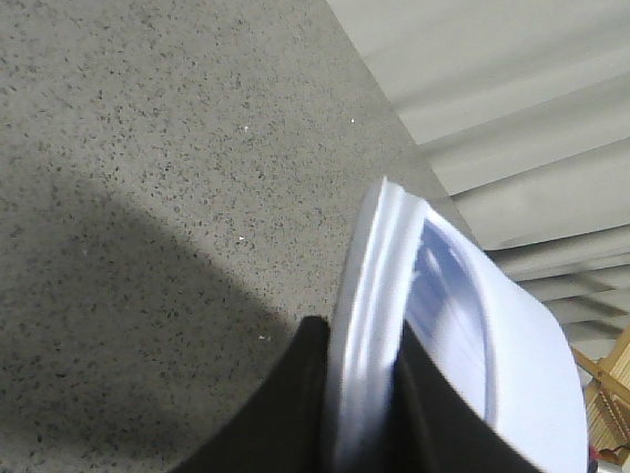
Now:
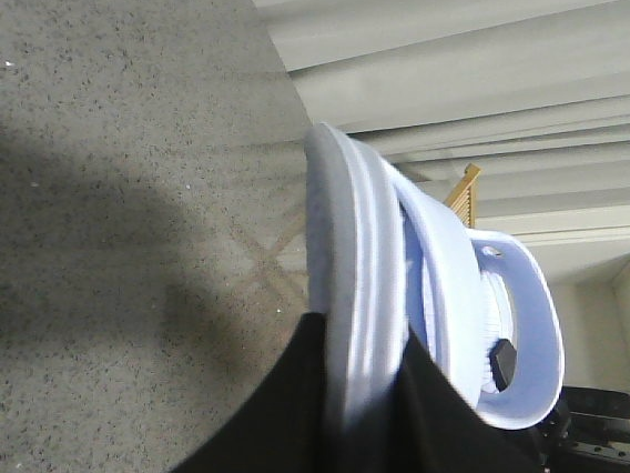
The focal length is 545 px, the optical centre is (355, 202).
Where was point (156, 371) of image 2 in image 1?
out of view
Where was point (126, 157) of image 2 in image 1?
[326, 301]
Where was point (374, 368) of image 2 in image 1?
moved
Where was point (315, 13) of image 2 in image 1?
[472, 142]
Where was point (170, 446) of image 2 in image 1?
out of view
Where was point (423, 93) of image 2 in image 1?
[593, 200]
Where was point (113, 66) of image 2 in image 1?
[312, 223]
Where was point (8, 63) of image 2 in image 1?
[240, 238]
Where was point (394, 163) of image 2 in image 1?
[569, 273]
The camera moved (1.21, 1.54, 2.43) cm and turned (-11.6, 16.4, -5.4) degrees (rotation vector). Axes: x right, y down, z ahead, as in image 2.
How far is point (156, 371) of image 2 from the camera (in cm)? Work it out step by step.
Match in image 1: out of view, so can't triangulate
Estimated depth: about 39.0 cm
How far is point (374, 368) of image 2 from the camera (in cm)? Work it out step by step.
Match in image 1: it moved, so can't triangulate
Estimated depth: about 8.7 cm
